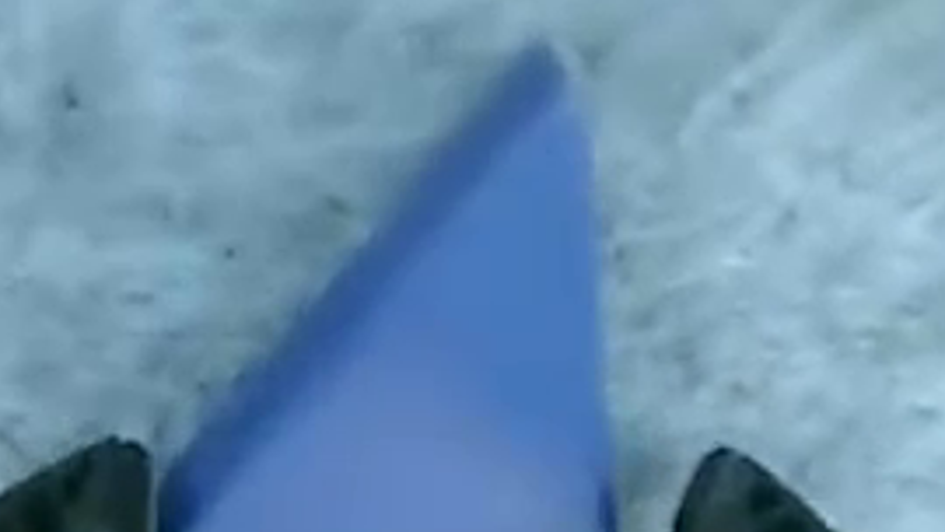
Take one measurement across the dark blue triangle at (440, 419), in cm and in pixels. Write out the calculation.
Real size ≈ 3.2 cm
Edges: (195, 434), (607, 409)
Apparent size = sqrt((607 - 195)^2 + (434 - 409)^2) = 413 px
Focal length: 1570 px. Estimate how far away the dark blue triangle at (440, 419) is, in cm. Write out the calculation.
Depth = focal length * real size / apparent size = 1570 * 3.2 / 413 = 12.2 cm
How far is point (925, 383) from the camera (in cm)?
12.1
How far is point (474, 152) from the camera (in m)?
0.11
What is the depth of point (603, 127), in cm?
11.1
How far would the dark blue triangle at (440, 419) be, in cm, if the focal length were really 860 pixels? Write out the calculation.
Depth = focal length * real size / apparent size = 860 * 3.2 / 413 = 6.7 cm
